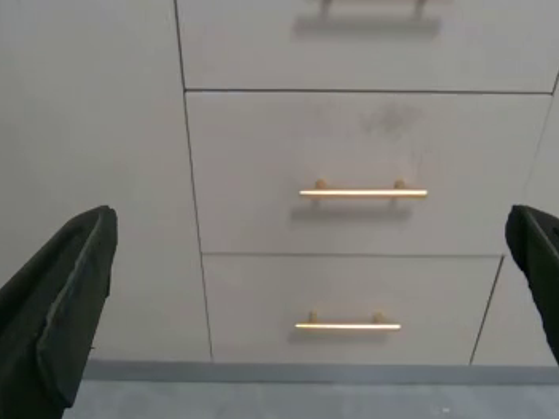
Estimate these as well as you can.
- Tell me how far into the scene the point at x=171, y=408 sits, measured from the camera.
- 853 mm
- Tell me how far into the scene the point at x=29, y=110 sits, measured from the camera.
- 591 mm
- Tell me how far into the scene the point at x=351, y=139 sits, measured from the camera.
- 604 mm
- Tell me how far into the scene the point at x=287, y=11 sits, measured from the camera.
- 531 mm
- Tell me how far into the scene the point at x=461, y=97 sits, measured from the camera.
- 580 mm
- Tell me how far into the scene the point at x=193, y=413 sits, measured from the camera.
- 846 mm
